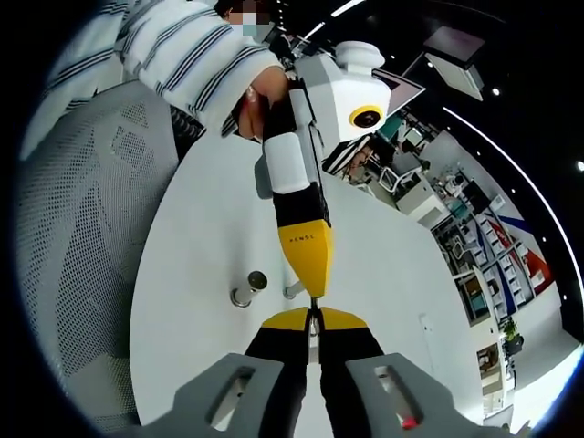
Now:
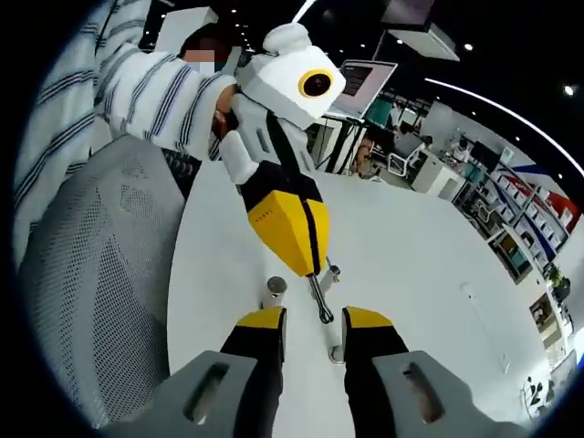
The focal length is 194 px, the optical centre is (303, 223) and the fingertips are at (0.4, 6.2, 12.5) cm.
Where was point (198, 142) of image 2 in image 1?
[216, 114]
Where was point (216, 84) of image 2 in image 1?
[259, 58]
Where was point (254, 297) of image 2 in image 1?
[226, 284]
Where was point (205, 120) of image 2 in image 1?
[233, 93]
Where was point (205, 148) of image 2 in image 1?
[221, 121]
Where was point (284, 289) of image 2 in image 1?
[263, 286]
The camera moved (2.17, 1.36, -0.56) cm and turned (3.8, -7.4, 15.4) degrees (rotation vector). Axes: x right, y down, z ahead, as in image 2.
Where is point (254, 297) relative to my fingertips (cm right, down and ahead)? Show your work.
Same point in image 1: (226, 284)
Lens distortion: small
With the camera's turn undone = (226, 284) rotated by (-3.8, 7.4, -15.4) degrees = (272, 311)
Disparity in x = 272 - 254 = 18 px
Pixels from centre = 272 - 303 = -31 px
Depth = (focal length × move right - pixels from centre × move ahead) / disparity = (194 × 2.17 - (-31) × (-0.56)) / 18 = (420.98 - 17.36) / 18 = 403.62 / 18 = 22.4 cm
Right of the camera ≈ -6.2 cm
Down from the camera ≈ 9.2 cm
Offset = (right, down, depth) - fingertips = (-6.2, 9.2, 22.4) - (0.4, 6.2, 12.5) = (-6.6, 3.0, 9.9) cm
Between the fingers? no
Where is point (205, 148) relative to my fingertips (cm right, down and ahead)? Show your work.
Same point in image 1: (221, 121)
Lens distortion: noticeable, but triangulation still works here
With the camera's turn undone = (221, 121) rotated by (-3.8, 7.4, -15.4) degrees = (230, 161)
Disparity in x = 230 - 205 = 25 px
Pixels from centre = 230 - 303 = -73 px
Depth = (focal length × move right - pixels from centre × move ahead) / disparity = (194 × 2.17 - (-73) × (-0.56)) / 25 = (420.98 - 40.88) / 25 = 380.1 / 25 = 15.2 cm
Right of the camera ≈ -9.0 cm
Down from the camera ≈ -6.9 cm
Offset = (right, down, depth) - fingertips = (-9.0, -6.9, 15.2) - (0.4, 6.2, 12.5) = (-9.4, -13.1, 2.7) cm
Between the fingers? no
